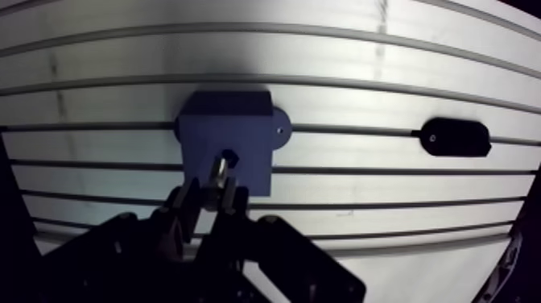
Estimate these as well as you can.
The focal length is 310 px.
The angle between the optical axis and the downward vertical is 27 degrees.
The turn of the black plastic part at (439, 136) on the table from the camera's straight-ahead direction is 88 degrees.
